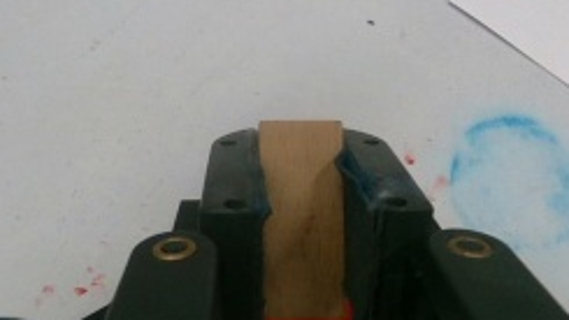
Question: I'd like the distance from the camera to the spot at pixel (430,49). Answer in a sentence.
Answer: The spot at pixel (430,49) has a depth from the camera of 19.6 centimetres.

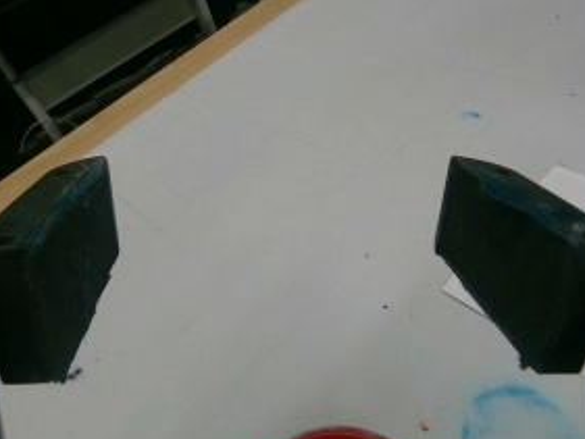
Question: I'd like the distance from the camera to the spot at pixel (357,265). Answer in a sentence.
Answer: The spot at pixel (357,265) has a depth from the camera of 25.2 centimetres.

